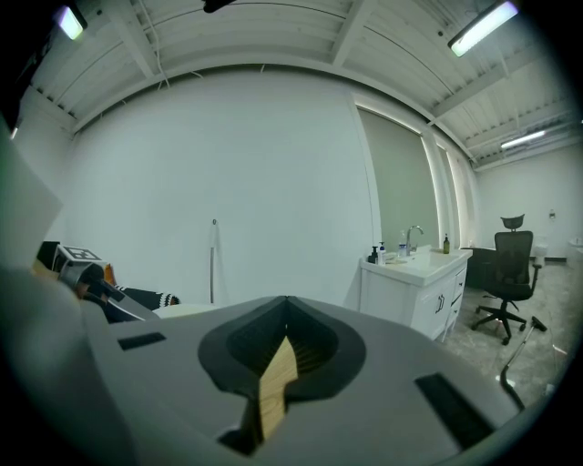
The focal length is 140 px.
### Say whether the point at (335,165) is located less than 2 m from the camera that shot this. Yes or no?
yes

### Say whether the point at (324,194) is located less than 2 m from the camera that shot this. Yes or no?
yes

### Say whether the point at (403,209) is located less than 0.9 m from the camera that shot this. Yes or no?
no

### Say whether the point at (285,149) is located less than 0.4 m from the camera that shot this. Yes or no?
no

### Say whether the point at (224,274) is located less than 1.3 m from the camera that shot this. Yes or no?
yes

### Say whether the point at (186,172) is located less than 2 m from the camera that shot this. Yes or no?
yes

